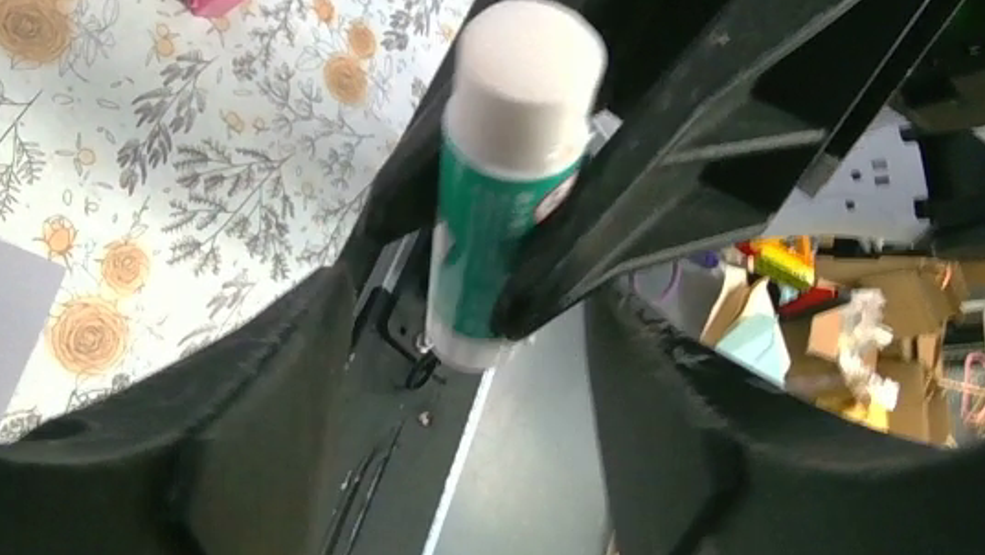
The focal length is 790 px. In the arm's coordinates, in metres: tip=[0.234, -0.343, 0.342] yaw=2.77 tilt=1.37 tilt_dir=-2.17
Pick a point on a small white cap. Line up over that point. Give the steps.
Small white cap: at (532, 48)
Where the gripper would land: (462, 284)
Offset right in the picture ≈ -0.040 m (as if seen from straight overhead; perspective puts the point's pixel right of the landing spot)
Offset up in the picture ≈ 0.011 m
Picture right, in the arm's axes = (cos(yaw), sin(yaw)) = (cos(2.77), sin(2.77)) = (-0.932, 0.363)
Picture up, in the arm's axes = (-sin(yaw), cos(yaw)) = (-0.363, -0.932)
Move = offset right · picture right + offset up · picture up = -0.040 · (-0.932, 0.363) + 0.011 · (-0.363, -0.932) = (0.033, -0.025) m
New position = tip + move = (0.234, -0.343) + (0.033, -0.025) = (0.267, -0.368) m
Distance to move = √(0.033² + (-0.025)²) = 0.041 m
Already lined up (within 0.02 m)? 0.041 ≥ 0.02, so no
